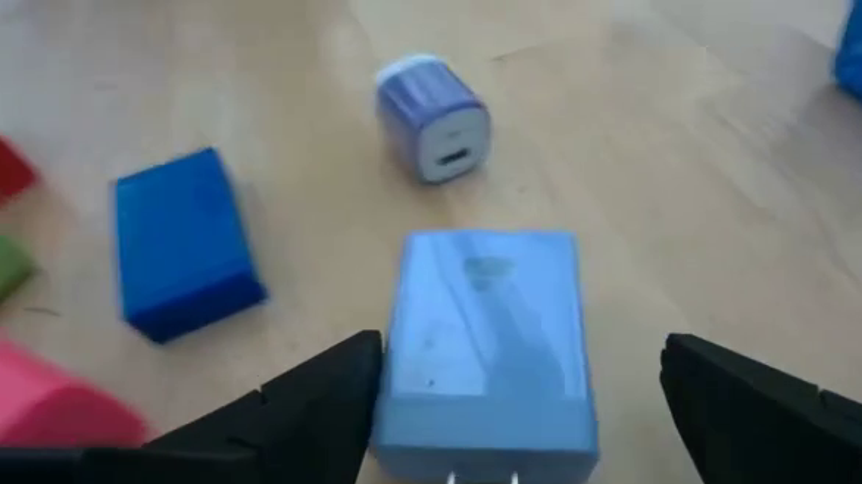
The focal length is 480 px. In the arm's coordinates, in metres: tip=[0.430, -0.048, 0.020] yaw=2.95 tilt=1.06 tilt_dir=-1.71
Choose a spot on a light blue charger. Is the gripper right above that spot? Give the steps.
Light blue charger: pixel (489, 353)
Where the gripper would land: (519, 346)
Gap right in the picture: about -0.007 m
Gap up in the picture: about -0.006 m
Picture right, in the arm's axes = (cos(yaw), sin(yaw)) = (cos(2.95), sin(2.95)) = (-0.982, 0.190)
Picture up, in the arm's axes = (-sin(yaw), cos(yaw)) = (-0.190, -0.982)
Move = gap right * picture right + gap up * picture up = -0.007 * (-0.982, 0.190) + (-0.006) * (-0.190, -0.982) = (0.008, 0.005) m
Goal = tip + move = (0.430, -0.048) + (0.008, 0.005) = (0.438, -0.043) m
Length of the move = sqrt(0.008^2 + 0.005^2) = 0.009 m
Lined up (within 0.02 m)? 0.009 < 0.02, so yes
